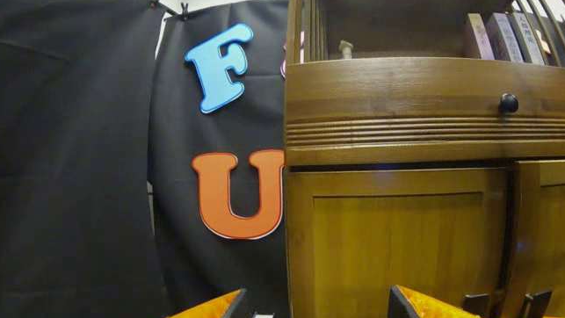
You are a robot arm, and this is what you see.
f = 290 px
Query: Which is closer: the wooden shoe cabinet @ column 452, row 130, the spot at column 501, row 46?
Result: wooden shoe cabinet @ column 452, row 130
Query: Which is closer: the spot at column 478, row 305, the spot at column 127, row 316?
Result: spot at column 478, row 305
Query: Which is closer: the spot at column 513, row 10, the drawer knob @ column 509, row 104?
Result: drawer knob @ column 509, row 104
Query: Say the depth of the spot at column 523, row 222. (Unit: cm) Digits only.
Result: 23.2
